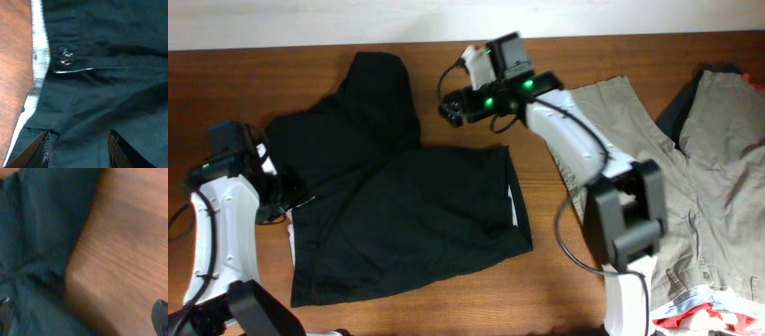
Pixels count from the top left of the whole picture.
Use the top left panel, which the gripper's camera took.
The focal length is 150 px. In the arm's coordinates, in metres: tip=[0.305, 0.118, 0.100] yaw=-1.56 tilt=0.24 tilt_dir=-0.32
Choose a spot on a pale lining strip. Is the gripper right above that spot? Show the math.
Pale lining strip: at (38, 65)
Spot straight below the gripper: (73, 90)
Gap right in the image ≈ -0.045 m
Gap up in the image ≈ 0.034 m
Image right, in the arm's axes = (cos(yaw), sin(yaw)) = (cos(-1.56), sin(-1.56)) = (0.011, -1.000)
Image up, in the arm's axes = (-sin(yaw), cos(yaw)) = (1.000, 0.011)
Move = gap right × image right + gap up × image up = -0.045 × (0.011, -1.000) + 0.034 × (1.000, 0.011) = (0.034, 0.045) m
Target = tip + move = (0.305, 0.118) + (0.034, 0.045) = (0.339, 0.163) m
Distance to move = √(0.034² + 0.045²) = 0.056 m
Lined up (within 0.02 m)? 0.056 ≥ 0.02, so no
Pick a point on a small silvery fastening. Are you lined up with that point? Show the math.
Small silvery fastening: at (65, 57)
Spot straight below the gripper: (73, 90)
Gap right in the image ≈ -0.010 m
Gap up in the image ≈ 0.045 m
Image right, in the arm's axes = (cos(yaw), sin(yaw)) = (cos(-1.56), sin(-1.56)) = (0.011, -1.000)
Image up, in the arm's axes = (-sin(yaw), cos(yaw)) = (1.000, 0.011)
Move = gap right × image right + gap up × image up = -0.010 × (0.011, -1.000) + 0.045 × (1.000, 0.011) = (0.045, 0.010) m
Target = tip + move = (0.305, 0.118) + (0.045, 0.010) = (0.350, 0.128) m
Distance to move = √(0.045² + 0.010²) = 0.046 m
Lined up (within 0.02 m)? 0.046 ≥ 0.02, so no
